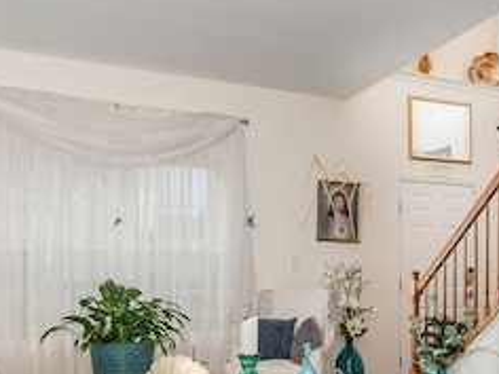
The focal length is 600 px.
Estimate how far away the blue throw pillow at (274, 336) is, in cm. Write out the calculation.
Edge pixels: (277, 318), (277, 359)
Real span ≈ 31.2 cm
Apparent span = 359 − 318 = 41 px
Distance = focal length × real span ÷ apparent span = 600 × 31.2 ÷ 41 = 456.6 cm
